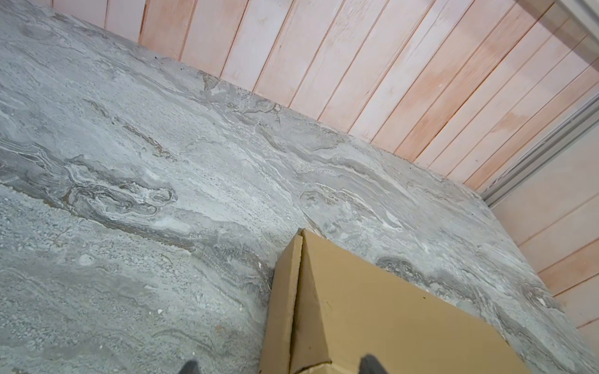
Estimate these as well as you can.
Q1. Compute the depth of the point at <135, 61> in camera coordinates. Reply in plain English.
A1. Roughly 454 millimeters from the viewpoint.

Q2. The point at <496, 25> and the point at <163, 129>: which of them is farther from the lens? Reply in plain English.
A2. The point at <496, 25> is farther.

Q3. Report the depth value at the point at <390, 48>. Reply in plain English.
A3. That's 595 millimeters.

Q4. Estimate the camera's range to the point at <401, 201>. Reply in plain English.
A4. It's 602 millimeters away.

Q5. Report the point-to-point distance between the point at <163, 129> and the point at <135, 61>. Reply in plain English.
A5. About 141 millimeters apart.

